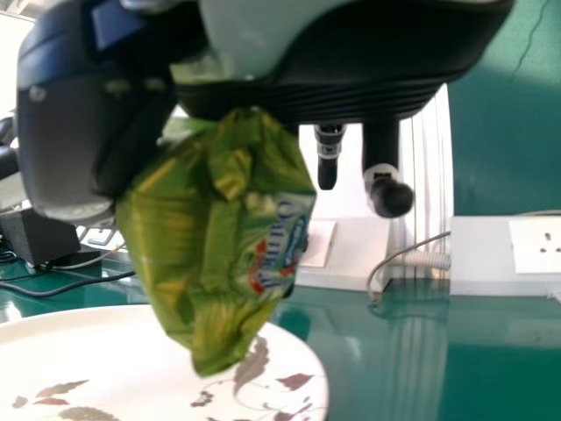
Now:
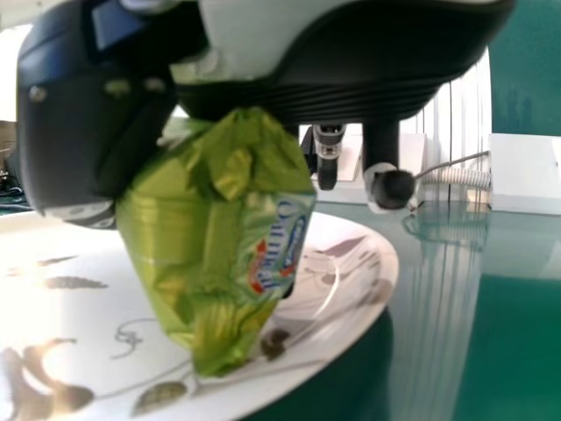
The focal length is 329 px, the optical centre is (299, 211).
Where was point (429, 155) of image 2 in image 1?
[395, 238]
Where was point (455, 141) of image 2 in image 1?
[419, 224]
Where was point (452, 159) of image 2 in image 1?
[417, 241]
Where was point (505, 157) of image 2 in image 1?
[465, 238]
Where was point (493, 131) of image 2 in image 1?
[455, 213]
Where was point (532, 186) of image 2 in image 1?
[487, 270]
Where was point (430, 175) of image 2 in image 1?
[395, 260]
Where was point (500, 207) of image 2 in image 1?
[457, 291]
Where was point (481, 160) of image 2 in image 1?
[443, 242]
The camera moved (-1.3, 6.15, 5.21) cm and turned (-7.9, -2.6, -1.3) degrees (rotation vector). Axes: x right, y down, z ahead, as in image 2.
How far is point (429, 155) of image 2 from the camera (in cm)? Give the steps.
In image 1: (395, 238)
Lens distortion: too large to triangulate
Depth ~ 48.4 cm
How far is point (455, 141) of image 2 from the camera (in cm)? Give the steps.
In image 1: (419, 224)
Lens distortion: too large to triangulate
Depth ~ 47.8 cm
